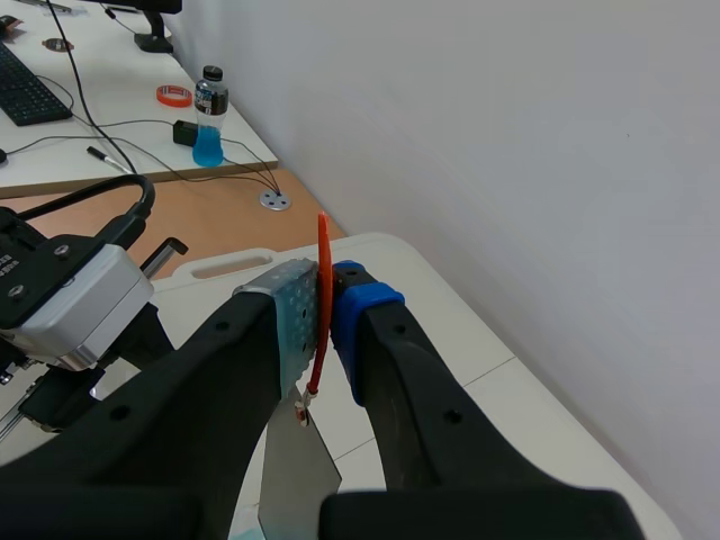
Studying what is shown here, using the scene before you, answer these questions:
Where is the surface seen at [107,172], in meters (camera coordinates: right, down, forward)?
(-0.546, -0.200, 0.919)

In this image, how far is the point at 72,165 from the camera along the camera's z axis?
0.906 metres

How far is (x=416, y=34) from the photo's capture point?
0.720m

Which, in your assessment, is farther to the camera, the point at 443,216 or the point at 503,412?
the point at 443,216

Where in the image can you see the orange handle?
[324, 239]

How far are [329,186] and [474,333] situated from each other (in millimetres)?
570

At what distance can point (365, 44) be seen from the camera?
0.820 m

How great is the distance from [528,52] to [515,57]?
0.019m

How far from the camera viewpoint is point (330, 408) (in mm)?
447

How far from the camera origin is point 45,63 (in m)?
1.155

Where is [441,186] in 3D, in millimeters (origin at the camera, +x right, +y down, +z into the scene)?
(130, -140, 761)

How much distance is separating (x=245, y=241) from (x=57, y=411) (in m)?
0.716

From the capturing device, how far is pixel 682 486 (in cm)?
55.7

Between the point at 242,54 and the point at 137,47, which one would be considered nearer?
the point at 242,54

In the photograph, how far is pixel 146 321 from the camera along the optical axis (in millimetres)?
227

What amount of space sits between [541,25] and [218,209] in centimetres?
69.8

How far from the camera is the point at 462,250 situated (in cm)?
75.8

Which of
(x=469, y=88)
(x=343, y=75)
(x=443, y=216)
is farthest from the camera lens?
(x=343, y=75)
